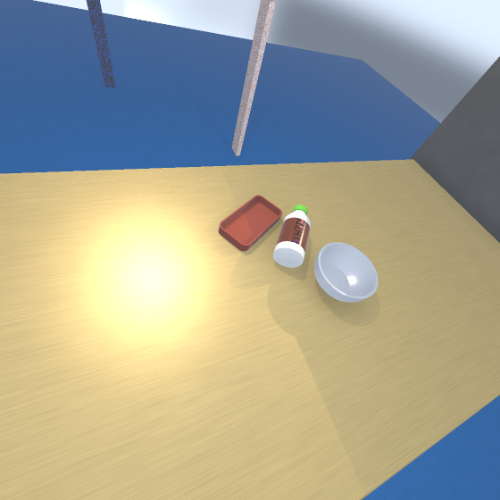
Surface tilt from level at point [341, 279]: 0°
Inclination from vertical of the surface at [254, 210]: 89°
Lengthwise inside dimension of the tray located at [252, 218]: 124 millimetres
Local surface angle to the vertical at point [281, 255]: 0°
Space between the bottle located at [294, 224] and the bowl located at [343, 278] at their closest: 20 millimetres
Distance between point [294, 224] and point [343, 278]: 137 millimetres
